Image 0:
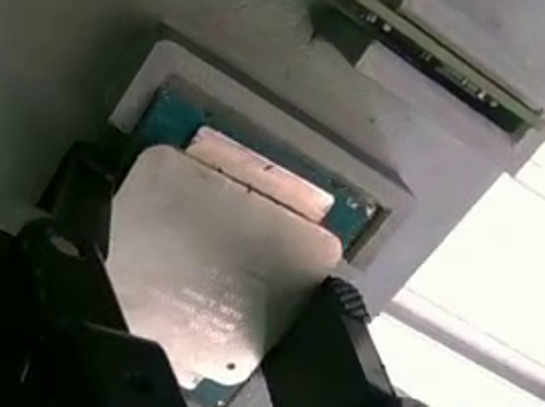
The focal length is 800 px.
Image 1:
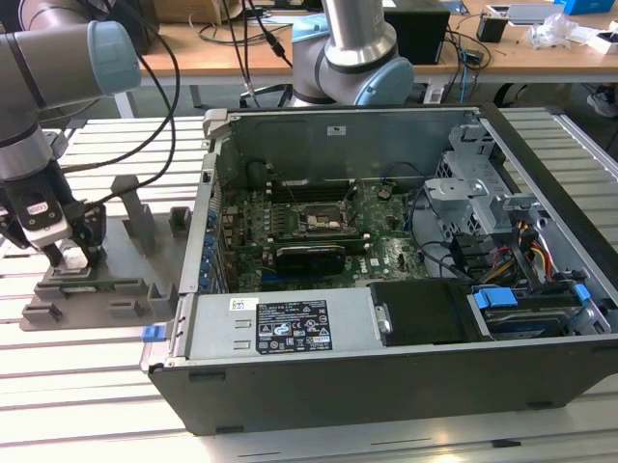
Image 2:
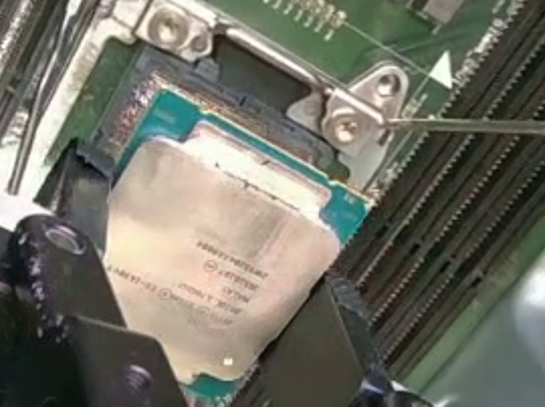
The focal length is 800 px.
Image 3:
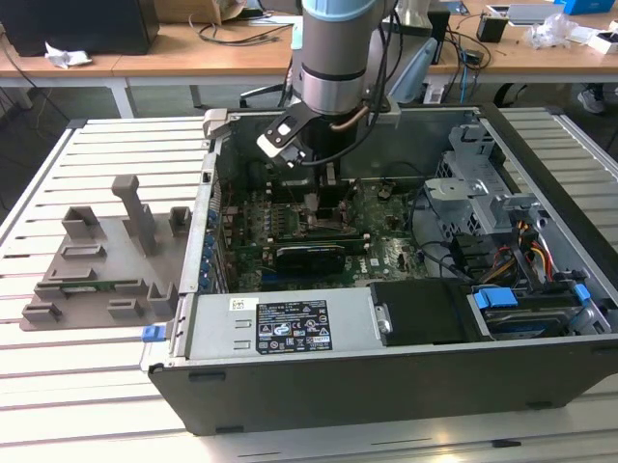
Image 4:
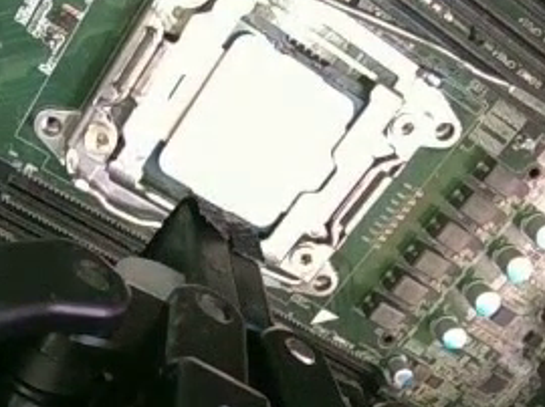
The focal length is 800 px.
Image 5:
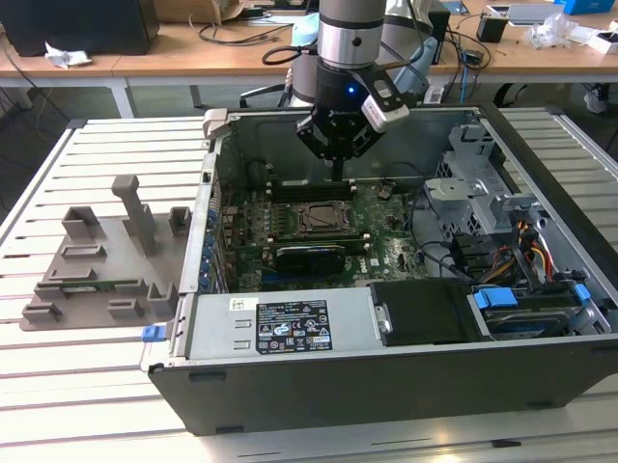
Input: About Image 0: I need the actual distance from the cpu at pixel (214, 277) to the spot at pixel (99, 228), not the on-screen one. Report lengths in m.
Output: around 0.030 m
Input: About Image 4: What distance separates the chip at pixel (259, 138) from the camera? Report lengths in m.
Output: around 0.221 m
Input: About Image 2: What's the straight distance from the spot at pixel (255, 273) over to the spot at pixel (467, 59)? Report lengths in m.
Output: around 0.079 m
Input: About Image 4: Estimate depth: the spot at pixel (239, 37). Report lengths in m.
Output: around 0.211 m
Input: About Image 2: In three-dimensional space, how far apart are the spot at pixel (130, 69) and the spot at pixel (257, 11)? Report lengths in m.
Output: around 0.031 m
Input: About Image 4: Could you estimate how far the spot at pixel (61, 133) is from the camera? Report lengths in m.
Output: around 0.217 m
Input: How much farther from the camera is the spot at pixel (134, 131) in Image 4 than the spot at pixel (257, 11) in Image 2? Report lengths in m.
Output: 0.033 m
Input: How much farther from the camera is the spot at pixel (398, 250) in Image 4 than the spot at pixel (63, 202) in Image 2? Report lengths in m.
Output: 0.117 m
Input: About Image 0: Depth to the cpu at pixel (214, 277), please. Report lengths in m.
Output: around 0.149 m
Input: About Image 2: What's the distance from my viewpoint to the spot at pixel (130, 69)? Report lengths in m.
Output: around 0.180 m
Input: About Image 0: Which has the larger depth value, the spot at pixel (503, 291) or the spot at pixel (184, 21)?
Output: the spot at pixel (503, 291)
